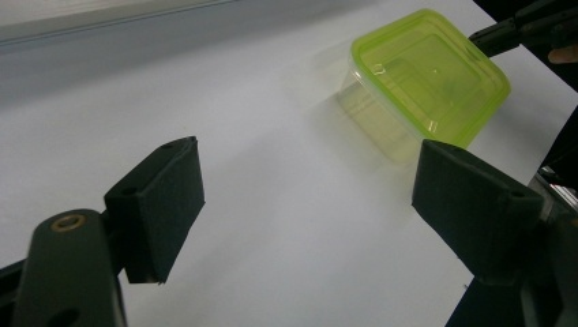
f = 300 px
### is pixel 81,79 more distant from the lens than pixel 445,116
No

### I'm trying to figure out if pixel 179,51 or pixel 498,131 is closer to the camera. Which? Answer in a sentence.
Between pixel 179,51 and pixel 498,131, the one more in the foreground is pixel 179,51.

### Which is closest to the camera between pixel 172,12 and pixel 336,217? Answer in a sentence.
Of pixel 172,12 and pixel 336,217, the camera is closer to pixel 336,217.

### How far is pixel 179,51 located from pixel 81,79? Tell me briefly.
Straight-line distance, pixel 179,51 to pixel 81,79: 68 mm.

### From the camera, how far is pixel 469,82? Tell me briefly.
The photo places pixel 469,82 at a depth of 255 mm.

### So how far is pixel 469,82 from pixel 336,217? Answer in a sentence.
The direct distance between pixel 469,82 and pixel 336,217 works out to 173 mm.

### Please estimate how far pixel 498,131 lies from pixel 172,12. Tell me briefly.
distance from pixel 498,131 to pixel 172,12 is roughly 341 mm

